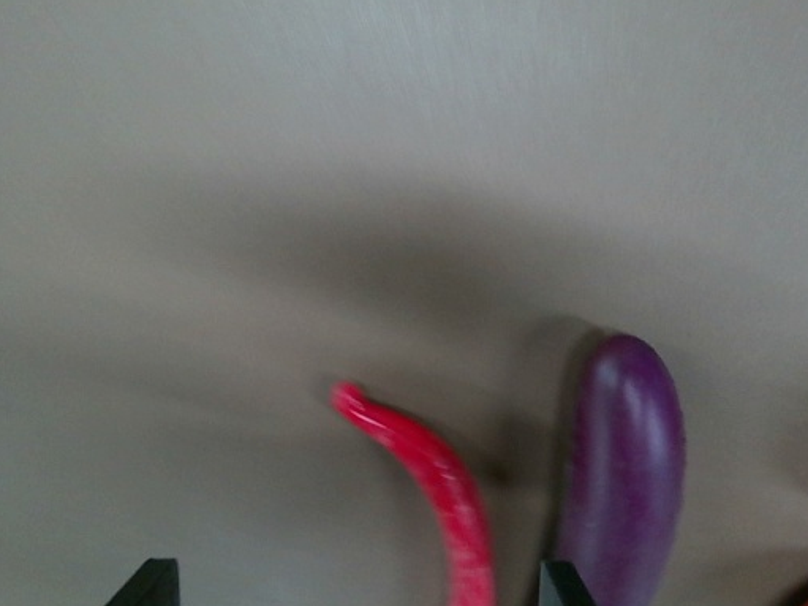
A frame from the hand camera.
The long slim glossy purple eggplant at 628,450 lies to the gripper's right.
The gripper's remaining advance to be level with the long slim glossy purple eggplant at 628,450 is 4 cm.
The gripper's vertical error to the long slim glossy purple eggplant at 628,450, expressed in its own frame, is 2 cm up.
